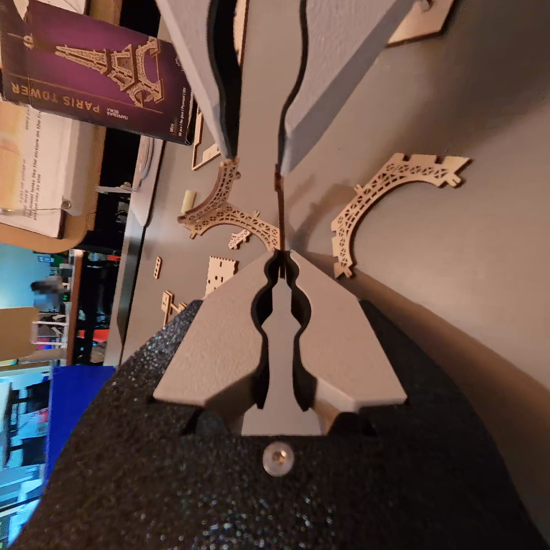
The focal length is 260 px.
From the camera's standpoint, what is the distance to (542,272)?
7.6 cm

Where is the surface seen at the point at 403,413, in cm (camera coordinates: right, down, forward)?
(3.1, 3.3, 6.0)

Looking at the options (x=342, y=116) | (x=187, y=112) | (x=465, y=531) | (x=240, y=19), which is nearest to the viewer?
(x=465, y=531)

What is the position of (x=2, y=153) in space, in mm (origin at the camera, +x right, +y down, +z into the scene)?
(-320, -142, 318)

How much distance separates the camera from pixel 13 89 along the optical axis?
0.28m

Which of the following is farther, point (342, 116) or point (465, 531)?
point (342, 116)

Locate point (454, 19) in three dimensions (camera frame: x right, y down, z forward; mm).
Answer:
(70, -99, 101)

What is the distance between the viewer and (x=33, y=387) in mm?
3630

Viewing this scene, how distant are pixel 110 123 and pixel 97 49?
67 mm

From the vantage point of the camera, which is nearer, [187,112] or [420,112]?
[420,112]

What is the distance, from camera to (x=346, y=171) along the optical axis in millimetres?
135

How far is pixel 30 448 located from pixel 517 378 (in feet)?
14.88

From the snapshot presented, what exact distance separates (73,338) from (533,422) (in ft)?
6.75

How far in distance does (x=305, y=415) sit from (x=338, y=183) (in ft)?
0.42

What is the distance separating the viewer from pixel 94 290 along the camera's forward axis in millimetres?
1726

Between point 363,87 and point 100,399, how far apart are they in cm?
16.6

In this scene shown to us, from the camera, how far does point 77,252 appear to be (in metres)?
1.48

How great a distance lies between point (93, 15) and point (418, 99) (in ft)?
1.25

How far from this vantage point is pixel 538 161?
0.08 metres

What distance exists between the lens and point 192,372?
0.232 ft

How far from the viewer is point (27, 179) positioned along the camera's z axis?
1.071ft

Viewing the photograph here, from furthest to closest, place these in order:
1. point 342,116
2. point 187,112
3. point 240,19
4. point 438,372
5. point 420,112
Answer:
1. point 187,112
2. point 240,19
3. point 342,116
4. point 420,112
5. point 438,372

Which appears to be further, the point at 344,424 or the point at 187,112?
the point at 187,112
